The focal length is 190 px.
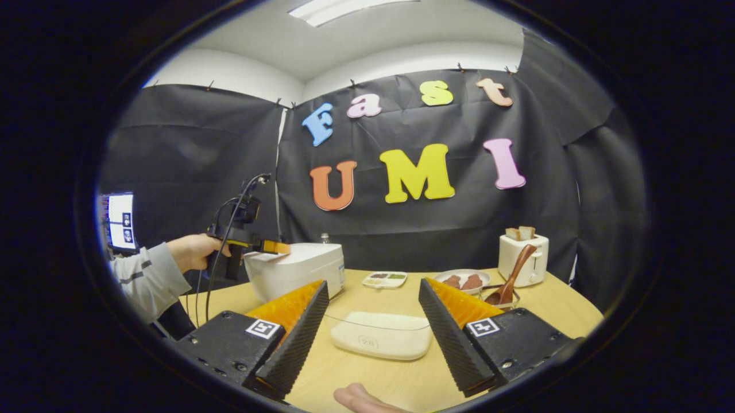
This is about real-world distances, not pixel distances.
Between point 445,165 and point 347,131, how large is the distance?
623mm

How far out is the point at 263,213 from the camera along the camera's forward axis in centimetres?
103.2

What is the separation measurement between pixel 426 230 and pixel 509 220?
1.393 ft

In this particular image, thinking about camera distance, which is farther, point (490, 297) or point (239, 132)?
point (239, 132)

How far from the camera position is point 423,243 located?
84.3 cm

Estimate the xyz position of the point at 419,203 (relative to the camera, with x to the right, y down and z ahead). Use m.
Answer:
(0.243, -0.036, 0.862)

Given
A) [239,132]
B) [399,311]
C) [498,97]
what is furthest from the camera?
[239,132]

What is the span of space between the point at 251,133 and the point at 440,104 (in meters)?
1.238

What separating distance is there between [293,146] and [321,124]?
28.5cm

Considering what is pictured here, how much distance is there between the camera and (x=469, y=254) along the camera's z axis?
752mm

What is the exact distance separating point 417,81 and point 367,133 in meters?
0.558

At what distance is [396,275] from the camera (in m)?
0.693

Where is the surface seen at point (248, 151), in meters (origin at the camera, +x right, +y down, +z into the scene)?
(-0.785, -0.436, 0.960)

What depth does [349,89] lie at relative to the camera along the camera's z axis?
106.3 cm

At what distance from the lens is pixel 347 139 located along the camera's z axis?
1026 millimetres

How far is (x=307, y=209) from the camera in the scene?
1.096 m

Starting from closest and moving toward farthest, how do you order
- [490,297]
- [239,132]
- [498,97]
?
[490,297]
[498,97]
[239,132]

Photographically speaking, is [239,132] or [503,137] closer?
[503,137]

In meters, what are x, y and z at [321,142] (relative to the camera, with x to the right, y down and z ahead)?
(-0.310, -0.501, 1.094)

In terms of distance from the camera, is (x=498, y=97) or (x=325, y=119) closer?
(x=498, y=97)

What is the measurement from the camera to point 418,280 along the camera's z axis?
63.3cm

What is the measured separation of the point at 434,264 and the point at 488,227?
32.8 cm

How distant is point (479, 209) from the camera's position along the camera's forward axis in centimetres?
75.0
